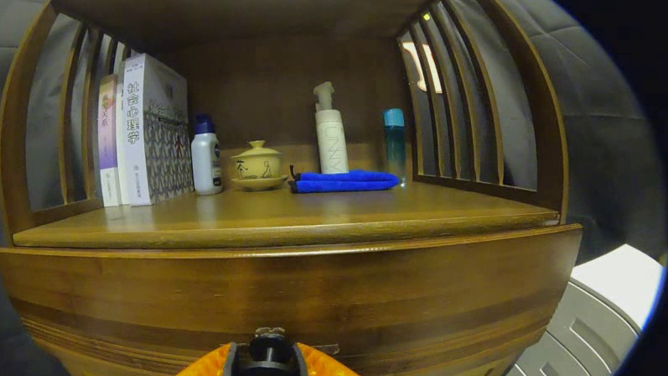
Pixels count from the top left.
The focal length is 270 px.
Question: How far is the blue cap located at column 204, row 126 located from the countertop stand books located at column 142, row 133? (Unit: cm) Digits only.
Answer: 10

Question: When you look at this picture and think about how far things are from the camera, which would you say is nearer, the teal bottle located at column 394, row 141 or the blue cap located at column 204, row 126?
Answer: blue cap

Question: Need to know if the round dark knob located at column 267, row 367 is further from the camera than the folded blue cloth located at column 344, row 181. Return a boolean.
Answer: False

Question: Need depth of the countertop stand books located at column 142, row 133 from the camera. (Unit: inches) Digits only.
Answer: 11

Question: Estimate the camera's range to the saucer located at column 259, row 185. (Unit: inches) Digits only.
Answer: 15

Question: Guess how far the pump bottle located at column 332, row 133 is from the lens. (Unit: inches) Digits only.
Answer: 17

